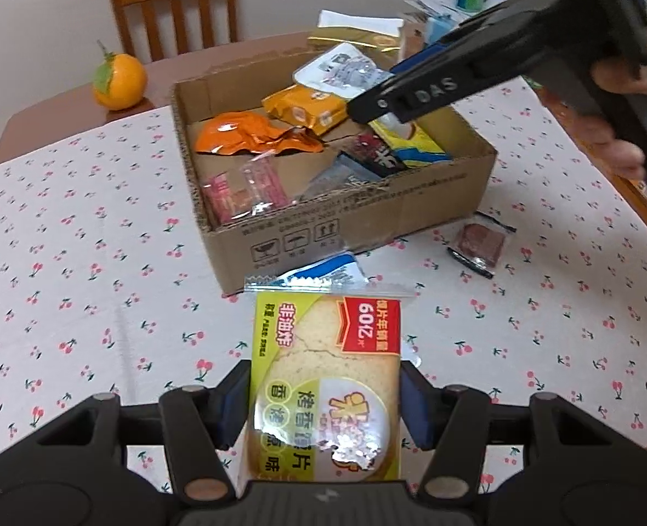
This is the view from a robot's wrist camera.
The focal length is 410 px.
Operator: From the camera, how far is the point at column 221, row 438?
Robot: about 10.1 cm
Operator: Roughly how far is the point at column 221, row 438 from the point at column 79, row 103 in the actual scene?
Robot: about 61.3 cm
Operator: Tell me the distance between the camera and the point at column 444, row 226.
Robot: about 36.9 cm
Operator: Is the camera more than 20 cm away from the point at column 498, row 60? Yes or no?
Robot: no
Operator: What depth would a depth sensor at the camera report for the point at column 226, row 305?
Robot: about 31.3 cm
